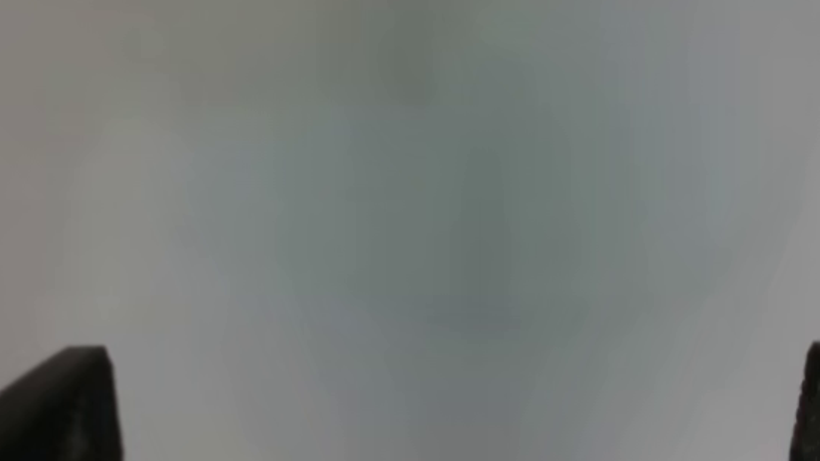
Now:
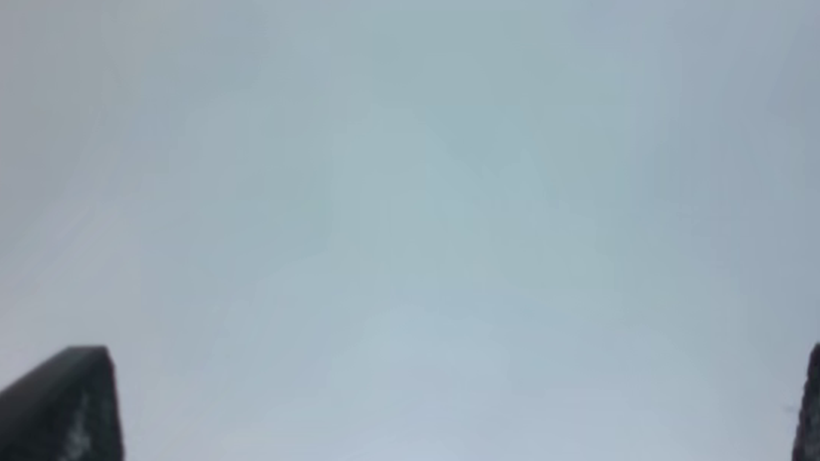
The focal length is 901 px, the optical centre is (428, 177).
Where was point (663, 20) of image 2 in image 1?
out of view
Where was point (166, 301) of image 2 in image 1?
out of view
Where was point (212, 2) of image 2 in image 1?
out of view
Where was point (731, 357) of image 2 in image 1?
out of view
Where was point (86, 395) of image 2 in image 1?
on the gripper
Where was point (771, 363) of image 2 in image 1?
out of view
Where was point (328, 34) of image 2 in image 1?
out of view
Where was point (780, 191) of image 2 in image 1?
out of view
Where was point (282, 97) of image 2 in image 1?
out of view
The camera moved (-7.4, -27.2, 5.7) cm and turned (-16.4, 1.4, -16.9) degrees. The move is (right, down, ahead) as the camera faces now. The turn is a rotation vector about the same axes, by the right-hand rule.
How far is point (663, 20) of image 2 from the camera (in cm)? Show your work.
Match in image 1: out of view, so can't triangulate
Depth ≈ 19.5 cm
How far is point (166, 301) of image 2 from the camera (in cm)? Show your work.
Match in image 1: out of view, so can't triangulate
Depth ≈ 21.2 cm
